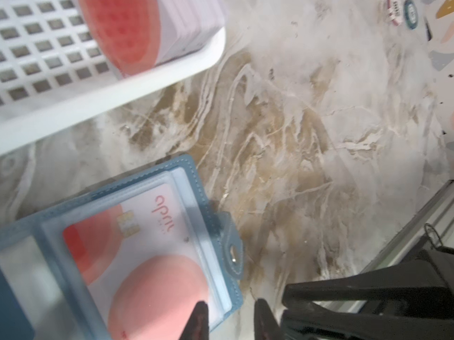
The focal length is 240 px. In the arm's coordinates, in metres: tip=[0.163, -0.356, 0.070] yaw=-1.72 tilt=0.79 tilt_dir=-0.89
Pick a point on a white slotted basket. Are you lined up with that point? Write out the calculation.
White slotted basket: at (6, 72)
Going straight down, the gripper lands at: (179, 283)
Gap right in the image ≈ -0.079 m
Gap up in the image ≈ 0.097 m
Image right, in the arm's axes = (cos(yaw), sin(yaw)) = (cos(-1.72), sin(-1.72)) = (-0.149, -0.989)
Image up, in the arm's axes = (-sin(yaw), cos(yaw)) = (0.989, -0.149)
Move = gap right × image right + gap up × image up = -0.079 × (-0.149, -0.989) + 0.097 × (0.989, -0.149) = (0.108, 0.064) m
Target = tip + move = (0.163, -0.356) + (0.108, 0.064) = (0.271, -0.292) m
Distance to move = √(0.108² + 0.064²) = 0.126 m
Lined up (within 0.02 m)? 0.126 ≥ 0.02, so no
